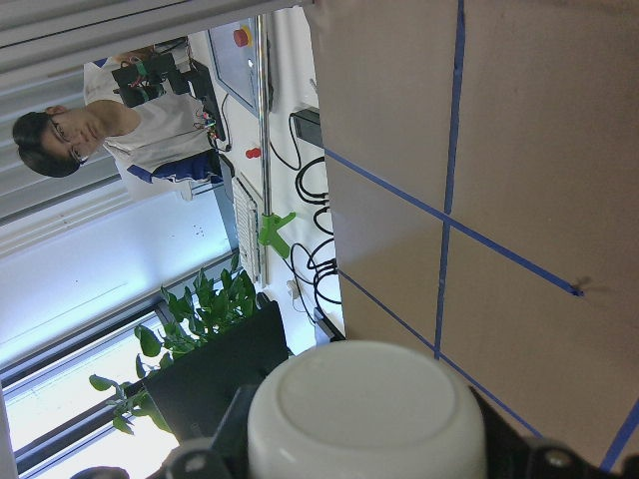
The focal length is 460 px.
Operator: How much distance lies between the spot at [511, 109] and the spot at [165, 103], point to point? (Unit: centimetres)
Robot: 127.8 cm
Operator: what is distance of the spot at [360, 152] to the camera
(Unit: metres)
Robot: 0.611 m
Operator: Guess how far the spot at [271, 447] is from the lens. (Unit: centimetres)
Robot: 10.5 cm
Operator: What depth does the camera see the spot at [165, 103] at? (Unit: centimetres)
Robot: 145.1 cm
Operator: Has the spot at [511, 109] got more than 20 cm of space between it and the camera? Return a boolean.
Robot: true
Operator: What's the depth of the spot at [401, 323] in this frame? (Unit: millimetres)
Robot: 732 mm
